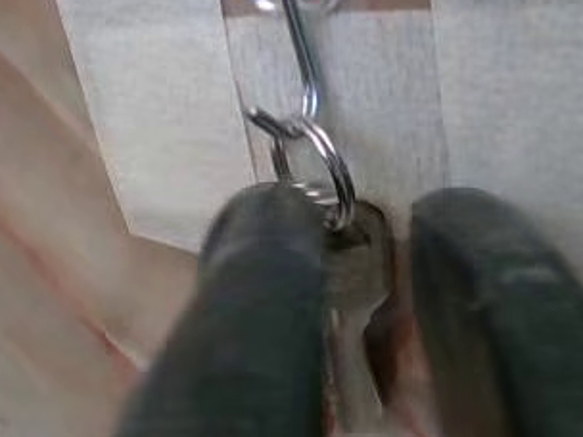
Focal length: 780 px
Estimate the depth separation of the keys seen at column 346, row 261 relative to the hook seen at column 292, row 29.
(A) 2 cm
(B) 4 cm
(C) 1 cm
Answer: A
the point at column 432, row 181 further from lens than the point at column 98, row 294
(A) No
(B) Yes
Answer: A
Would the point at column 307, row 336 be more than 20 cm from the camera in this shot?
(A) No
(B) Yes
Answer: A
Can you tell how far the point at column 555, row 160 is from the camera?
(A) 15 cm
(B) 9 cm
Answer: B
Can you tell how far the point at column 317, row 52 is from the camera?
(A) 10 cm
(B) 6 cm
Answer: A
